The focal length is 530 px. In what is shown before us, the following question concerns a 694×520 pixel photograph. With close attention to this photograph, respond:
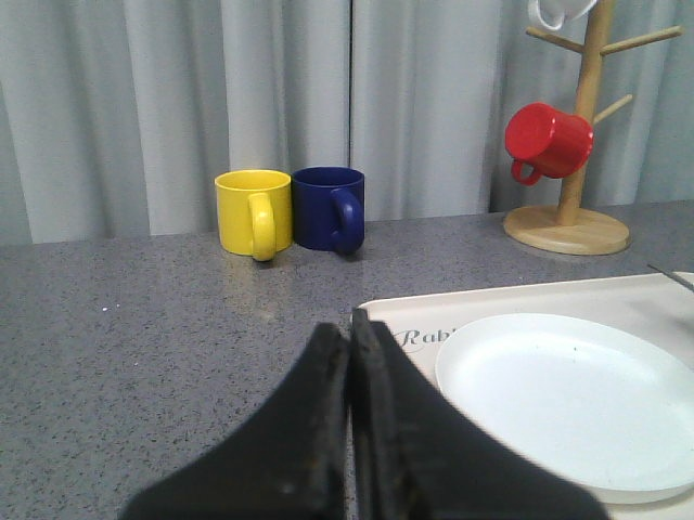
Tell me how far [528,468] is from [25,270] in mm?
643

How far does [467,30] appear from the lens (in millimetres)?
648

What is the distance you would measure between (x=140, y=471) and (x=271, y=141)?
0.43m

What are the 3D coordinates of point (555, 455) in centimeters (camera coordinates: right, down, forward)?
(12.9, 13.6, 33.2)

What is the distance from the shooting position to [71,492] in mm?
310

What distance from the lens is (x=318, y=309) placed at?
50.5cm

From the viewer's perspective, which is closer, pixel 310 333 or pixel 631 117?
pixel 310 333

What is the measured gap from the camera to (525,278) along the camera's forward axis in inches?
22.13

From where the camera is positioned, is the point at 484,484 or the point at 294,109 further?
the point at 294,109

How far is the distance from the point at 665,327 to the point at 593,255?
160mm

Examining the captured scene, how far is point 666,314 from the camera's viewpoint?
19.25 inches

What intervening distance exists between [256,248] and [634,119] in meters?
0.55

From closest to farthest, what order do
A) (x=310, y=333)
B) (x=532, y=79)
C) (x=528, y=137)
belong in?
1. (x=310, y=333)
2. (x=528, y=137)
3. (x=532, y=79)

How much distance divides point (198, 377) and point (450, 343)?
0.20 meters

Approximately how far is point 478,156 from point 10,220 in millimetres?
595

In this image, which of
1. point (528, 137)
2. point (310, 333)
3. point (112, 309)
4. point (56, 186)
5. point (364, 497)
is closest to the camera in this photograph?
point (364, 497)

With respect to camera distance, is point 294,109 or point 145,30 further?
point 294,109

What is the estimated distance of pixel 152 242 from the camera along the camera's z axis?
65.7 centimetres

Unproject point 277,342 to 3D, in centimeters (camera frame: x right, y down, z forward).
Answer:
(-6.0, 9.1, 45.1)

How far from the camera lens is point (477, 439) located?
0.234 ft

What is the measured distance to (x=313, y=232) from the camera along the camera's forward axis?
62.6 centimetres

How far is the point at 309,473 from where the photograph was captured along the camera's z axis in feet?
0.20

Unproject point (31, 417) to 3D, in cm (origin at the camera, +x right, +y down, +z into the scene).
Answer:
(-21.8, 12.5, 36.9)
